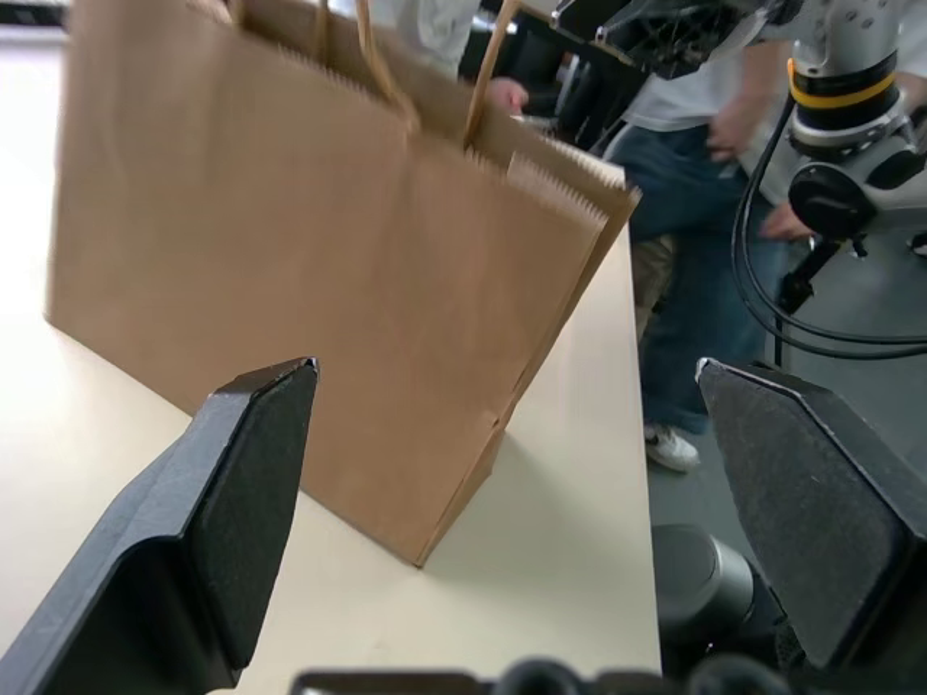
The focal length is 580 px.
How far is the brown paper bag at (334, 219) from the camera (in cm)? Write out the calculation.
Physical size ~ 20.4 cm
Edges: (71, 44), (542, 358)
Size in pixels = sqrt((542 - 71)**2 + (358 - 44)**2) = 566 px
Distance from the camera = focal length * physical size / size in pixels = 580 * 20.4 / 566 = 20.9 cm
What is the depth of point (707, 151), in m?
0.991
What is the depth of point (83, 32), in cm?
20.4
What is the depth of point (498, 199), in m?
0.180
